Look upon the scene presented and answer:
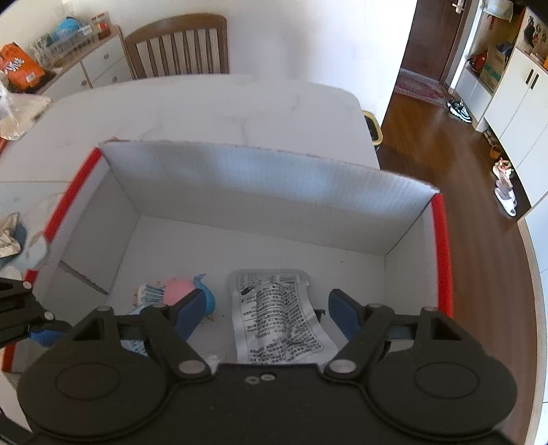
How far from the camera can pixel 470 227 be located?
43.18 inches

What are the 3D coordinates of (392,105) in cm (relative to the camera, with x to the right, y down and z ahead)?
(94.2, -100.9, 161.9)

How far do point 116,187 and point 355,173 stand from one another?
0.202m

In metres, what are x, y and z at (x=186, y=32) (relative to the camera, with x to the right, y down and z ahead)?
(-0.322, -0.794, 0.716)

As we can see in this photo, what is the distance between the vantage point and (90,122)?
1.145ft

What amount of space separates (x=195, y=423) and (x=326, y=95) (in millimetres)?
436

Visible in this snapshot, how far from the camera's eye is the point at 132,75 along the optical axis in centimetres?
91.7

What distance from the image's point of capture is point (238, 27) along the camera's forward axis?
77.7 cm

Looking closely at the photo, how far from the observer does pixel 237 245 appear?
0.232 meters

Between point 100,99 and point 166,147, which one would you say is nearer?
point 166,147

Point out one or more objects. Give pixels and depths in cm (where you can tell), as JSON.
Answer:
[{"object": "silver sachet", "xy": [274, 318], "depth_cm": 17.2}, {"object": "counter", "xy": [205, 106], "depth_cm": 34.4}, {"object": "figurine", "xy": [181, 291]}]

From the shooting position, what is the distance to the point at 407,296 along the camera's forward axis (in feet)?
0.533

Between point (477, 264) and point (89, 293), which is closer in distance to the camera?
point (89, 293)

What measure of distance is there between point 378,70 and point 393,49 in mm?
132

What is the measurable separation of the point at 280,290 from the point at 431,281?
0.105m

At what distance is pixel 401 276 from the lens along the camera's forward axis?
17.9 centimetres

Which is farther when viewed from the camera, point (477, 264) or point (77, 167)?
point (477, 264)

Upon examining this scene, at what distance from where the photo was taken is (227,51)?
0.796 m
